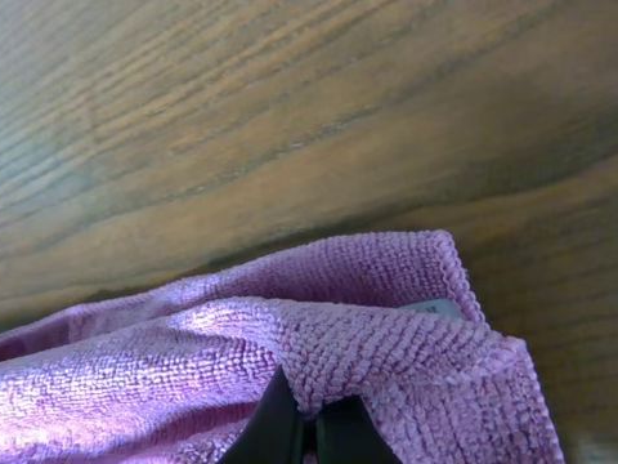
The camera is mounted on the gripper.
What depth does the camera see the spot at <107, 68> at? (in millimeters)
167 mm
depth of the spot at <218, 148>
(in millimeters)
142 mm
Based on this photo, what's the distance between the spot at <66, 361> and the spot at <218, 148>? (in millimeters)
81 mm
